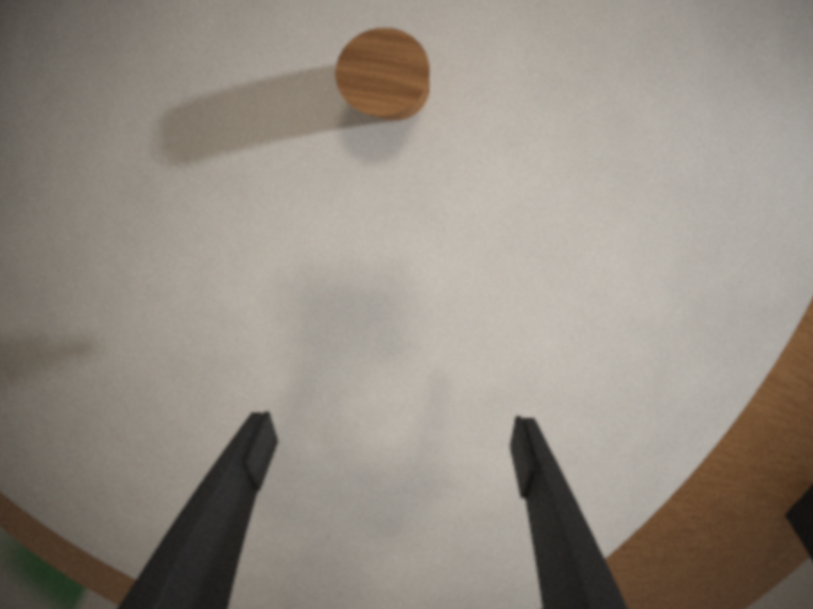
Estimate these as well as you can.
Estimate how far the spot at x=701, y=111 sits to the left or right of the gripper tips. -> right 15.1 centimetres
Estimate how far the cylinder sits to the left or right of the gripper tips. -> left 0.4 centimetres
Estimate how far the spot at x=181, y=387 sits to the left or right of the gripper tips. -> left 15.7 centimetres
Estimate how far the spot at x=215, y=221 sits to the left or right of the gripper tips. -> left 10.0 centimetres
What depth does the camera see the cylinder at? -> 10.9 centimetres
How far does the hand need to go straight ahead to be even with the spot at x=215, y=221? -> 11.4 centimetres
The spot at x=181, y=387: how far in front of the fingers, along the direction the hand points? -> 11.2 centimetres
